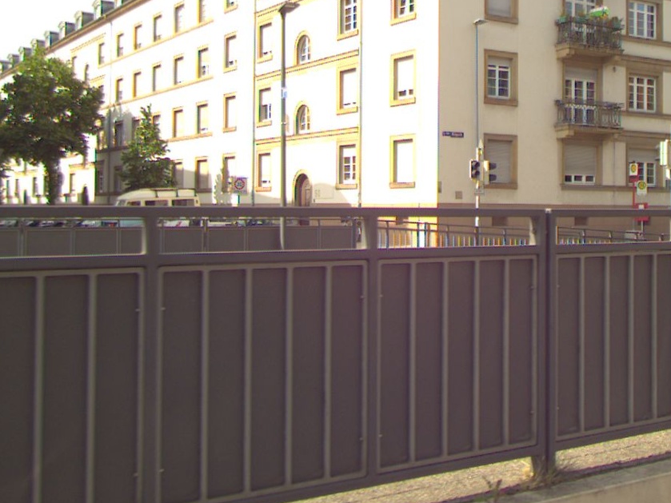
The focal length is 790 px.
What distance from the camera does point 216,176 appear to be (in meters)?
44.1

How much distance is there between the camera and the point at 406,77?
3044cm

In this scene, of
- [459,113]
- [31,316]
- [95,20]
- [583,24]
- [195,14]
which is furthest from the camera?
[95,20]

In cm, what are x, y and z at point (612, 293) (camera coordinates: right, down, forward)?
(109, 16, 304)

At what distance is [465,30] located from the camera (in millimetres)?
29451

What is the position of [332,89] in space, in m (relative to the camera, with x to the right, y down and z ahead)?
(-0.11, -6.86, 34.45)

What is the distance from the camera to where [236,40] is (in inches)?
1646

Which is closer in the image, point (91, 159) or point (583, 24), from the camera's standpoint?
point (583, 24)

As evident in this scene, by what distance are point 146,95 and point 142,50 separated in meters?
3.09

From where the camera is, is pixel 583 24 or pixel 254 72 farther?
pixel 254 72

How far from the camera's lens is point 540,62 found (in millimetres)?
31121

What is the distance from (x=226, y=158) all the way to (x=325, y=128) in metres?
10.1

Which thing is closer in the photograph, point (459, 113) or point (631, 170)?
point (459, 113)

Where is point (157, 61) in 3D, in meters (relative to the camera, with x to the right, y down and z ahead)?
(-11.43, -11.82, 51.17)

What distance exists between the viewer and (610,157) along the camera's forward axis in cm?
3290

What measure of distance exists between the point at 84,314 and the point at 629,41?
29383mm

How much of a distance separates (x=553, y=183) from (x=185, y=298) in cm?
2336

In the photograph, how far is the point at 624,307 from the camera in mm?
3074

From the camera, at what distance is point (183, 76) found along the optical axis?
47726 mm

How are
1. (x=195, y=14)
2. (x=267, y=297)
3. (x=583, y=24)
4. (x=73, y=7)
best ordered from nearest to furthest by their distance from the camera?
1. (x=267, y=297)
2. (x=583, y=24)
3. (x=195, y=14)
4. (x=73, y=7)

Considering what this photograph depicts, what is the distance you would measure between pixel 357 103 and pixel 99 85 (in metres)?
35.5

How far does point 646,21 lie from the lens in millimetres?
34877

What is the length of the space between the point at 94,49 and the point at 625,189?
43962mm
